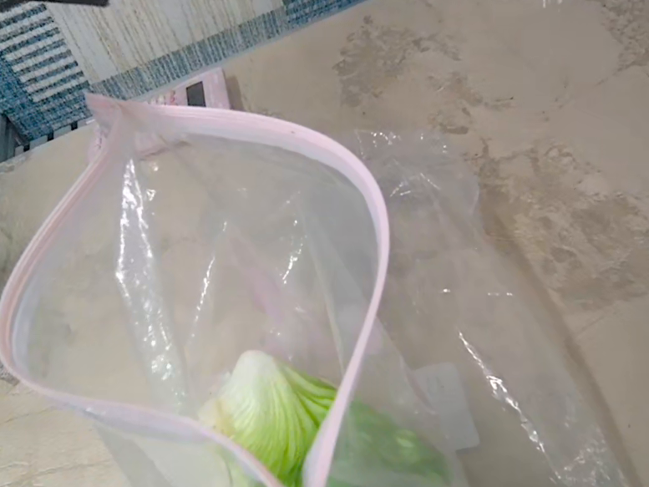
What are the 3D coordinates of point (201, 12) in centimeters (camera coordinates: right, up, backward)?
(-14.9, 25.9, -66.6)

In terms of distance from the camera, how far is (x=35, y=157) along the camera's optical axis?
1.955ft

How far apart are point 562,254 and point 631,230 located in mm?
48

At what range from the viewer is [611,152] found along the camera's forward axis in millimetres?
432

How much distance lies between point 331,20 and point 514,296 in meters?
0.386

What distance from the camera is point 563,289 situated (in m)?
0.372

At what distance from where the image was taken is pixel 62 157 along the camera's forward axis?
0.587 meters

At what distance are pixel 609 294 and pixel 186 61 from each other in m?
0.545

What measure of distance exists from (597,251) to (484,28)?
0.270 meters

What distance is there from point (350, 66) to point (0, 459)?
0.437m

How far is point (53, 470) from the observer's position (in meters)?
0.370

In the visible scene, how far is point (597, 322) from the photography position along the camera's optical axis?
35.3 centimetres

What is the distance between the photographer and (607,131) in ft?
1.461

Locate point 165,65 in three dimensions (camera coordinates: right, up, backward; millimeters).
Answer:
(-200, 209, -695)

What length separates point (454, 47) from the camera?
0.551 m

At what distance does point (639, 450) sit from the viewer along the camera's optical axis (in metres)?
0.307

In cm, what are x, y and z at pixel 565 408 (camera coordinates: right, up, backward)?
(13.5, -8.7, -32.6)
